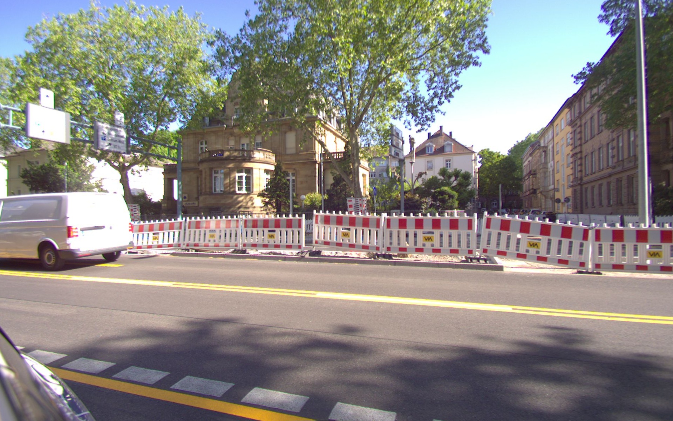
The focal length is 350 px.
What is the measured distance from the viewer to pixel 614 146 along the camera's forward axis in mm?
30258

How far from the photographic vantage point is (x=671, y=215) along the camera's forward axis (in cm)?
2068

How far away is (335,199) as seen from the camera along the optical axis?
29326 millimetres

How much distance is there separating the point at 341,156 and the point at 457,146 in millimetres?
36610

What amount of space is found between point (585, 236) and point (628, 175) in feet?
89.1

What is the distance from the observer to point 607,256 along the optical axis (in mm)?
11789

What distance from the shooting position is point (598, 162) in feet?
115

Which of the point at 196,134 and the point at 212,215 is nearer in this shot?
the point at 212,215

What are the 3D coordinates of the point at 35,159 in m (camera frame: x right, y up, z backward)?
(-38.75, 6.30, -45.86)

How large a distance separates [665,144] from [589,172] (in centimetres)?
1367

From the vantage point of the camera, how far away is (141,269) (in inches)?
343

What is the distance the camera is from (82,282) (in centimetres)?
744

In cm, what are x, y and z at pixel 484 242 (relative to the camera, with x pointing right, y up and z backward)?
(897, -192, -2052)

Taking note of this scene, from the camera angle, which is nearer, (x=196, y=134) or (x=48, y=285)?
(x=48, y=285)

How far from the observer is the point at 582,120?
40009 mm

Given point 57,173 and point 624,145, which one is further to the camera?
point 57,173

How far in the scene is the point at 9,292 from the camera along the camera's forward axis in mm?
6616

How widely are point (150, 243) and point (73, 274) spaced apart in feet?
6.01

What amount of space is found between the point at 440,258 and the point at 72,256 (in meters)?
9.92

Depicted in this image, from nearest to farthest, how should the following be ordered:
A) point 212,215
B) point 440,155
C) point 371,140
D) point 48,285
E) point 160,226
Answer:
point 48,285 < point 160,226 < point 371,140 < point 212,215 < point 440,155

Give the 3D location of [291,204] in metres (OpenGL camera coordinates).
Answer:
(-3.35, 0.37, -29.39)

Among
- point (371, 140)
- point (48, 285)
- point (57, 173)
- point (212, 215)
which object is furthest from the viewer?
point (57, 173)

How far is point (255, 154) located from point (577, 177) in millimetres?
37489
